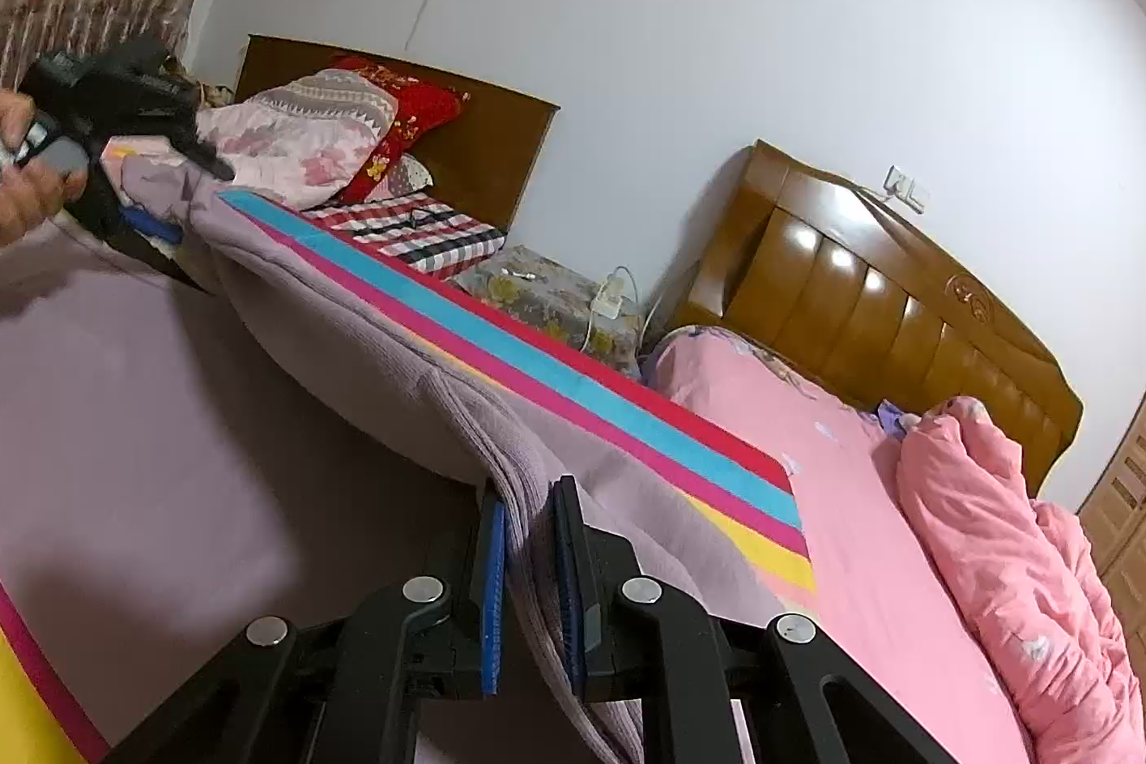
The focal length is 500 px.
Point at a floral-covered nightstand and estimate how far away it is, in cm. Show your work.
Position in the image: (521, 282)
Edges: (482, 263), (638, 342)
Apparent size = √((638 - 482)² + (342 - 263)²) = 175 px
Physical size ≈ 47.3 cm
Depth = focal length · physical size / apparent size = 500 · 47.3 / 175 = 135.1 cm
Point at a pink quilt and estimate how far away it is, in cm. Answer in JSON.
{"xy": [945, 476], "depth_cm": 71.8}
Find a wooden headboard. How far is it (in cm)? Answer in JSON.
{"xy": [810, 267], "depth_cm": 126.2}
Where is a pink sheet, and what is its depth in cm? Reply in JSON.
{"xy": [886, 608], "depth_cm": 49.6}
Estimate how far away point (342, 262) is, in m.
0.545
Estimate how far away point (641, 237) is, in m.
1.548
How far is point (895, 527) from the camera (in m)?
0.716
